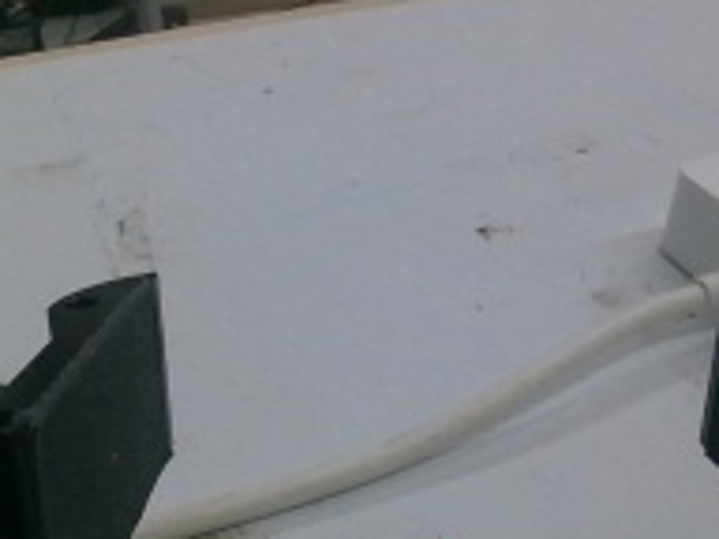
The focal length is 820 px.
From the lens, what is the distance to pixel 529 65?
40.8 cm

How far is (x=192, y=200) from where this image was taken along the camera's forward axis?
1.011 feet

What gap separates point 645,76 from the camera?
0.40 metres

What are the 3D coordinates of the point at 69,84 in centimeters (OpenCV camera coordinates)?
(-14.3, -9.1, 40.7)

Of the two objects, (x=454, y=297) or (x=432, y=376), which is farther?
(x=454, y=297)

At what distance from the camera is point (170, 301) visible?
25.6 cm

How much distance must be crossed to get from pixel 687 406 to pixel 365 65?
0.26 m

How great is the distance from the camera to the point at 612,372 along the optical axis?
222 mm

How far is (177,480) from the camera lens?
19.5 centimetres

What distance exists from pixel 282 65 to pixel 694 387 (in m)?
0.27

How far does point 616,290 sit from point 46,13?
2.58m

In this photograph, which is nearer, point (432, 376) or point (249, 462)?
point (249, 462)

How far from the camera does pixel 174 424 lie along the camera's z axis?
211mm

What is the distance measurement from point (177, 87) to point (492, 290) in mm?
216

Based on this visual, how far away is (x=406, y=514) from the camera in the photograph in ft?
0.61

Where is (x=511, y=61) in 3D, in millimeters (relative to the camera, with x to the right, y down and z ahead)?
(76, -104, 415)

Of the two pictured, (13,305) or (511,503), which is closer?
(511,503)
